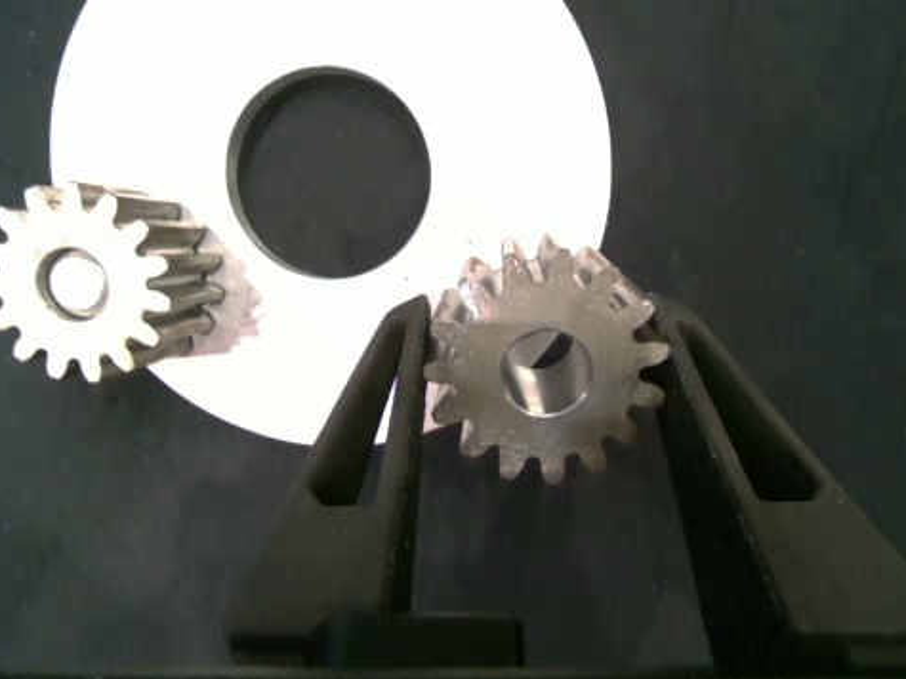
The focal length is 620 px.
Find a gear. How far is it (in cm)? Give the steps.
Location: (555, 399)
Opposite edges: (448, 289), (636, 433)
Size in the image = √((636 - 448)² + (433 - 289)²) = 237 px
Physical size ≈ 4.2 cm
Distance from the camera = focal length · physical size / size in the image = 620 · 4.2 / 237 = 11.0 cm
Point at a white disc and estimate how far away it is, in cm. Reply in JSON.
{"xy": [170, 60], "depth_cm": 14.7}
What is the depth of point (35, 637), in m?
0.181
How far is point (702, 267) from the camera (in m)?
0.159
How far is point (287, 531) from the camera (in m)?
0.072
